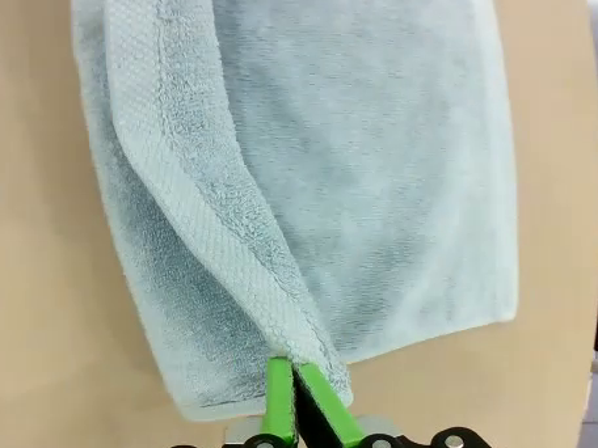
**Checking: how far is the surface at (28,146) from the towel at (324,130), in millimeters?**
From the surface at (28,146) to the towel at (324,130) it is 142 mm.

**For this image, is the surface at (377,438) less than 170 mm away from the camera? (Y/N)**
Y

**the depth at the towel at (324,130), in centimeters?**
From the viewpoint of this photo, the towel at (324,130) is 23.4 cm away.

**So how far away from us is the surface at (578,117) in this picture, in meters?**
Relative to the camera, the surface at (578,117) sits at a depth of 0.300 m.

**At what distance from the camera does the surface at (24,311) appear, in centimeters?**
Relative to the camera, the surface at (24,311) sits at a depth of 19.2 cm.

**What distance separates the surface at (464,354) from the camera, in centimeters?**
The surface at (464,354) lies at roughly 27.5 cm from the camera.

